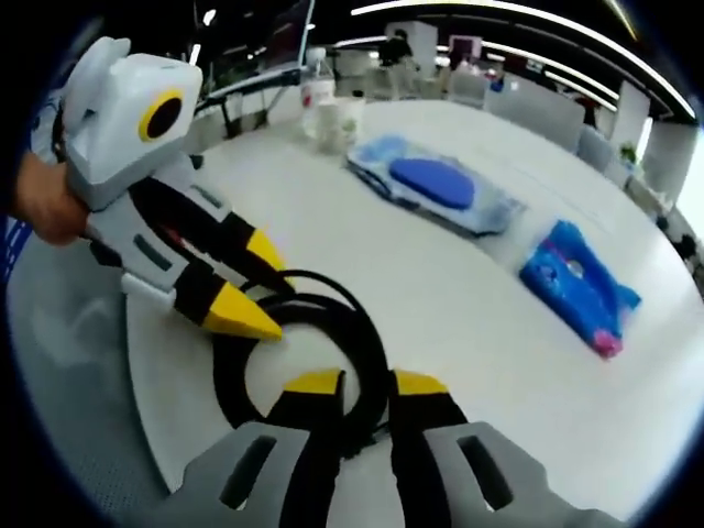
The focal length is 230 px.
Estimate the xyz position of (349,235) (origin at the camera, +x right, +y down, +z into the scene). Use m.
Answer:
(-0.011, -0.027, 0.198)

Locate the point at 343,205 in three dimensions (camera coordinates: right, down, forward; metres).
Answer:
(-0.018, -0.063, 0.229)

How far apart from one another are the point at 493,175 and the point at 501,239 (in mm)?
156

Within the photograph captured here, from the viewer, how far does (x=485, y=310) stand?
0.148 m

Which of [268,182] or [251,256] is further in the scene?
[268,182]

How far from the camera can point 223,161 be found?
1.147 feet

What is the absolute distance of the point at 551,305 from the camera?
0.142 meters

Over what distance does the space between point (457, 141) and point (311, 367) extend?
457mm

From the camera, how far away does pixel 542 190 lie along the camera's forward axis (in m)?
0.274

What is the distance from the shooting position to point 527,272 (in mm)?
158

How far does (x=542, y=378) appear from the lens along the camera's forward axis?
109 mm

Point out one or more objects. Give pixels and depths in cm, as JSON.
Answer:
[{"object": "bottle", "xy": [319, 75], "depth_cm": 28.8}]

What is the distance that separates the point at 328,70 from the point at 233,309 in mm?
402

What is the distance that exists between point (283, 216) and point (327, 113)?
0.172 m

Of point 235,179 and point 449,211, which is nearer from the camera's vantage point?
point 449,211

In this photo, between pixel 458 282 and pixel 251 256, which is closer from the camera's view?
pixel 251 256

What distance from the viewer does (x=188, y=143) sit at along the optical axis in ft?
3.794

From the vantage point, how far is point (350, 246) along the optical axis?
0.620 feet
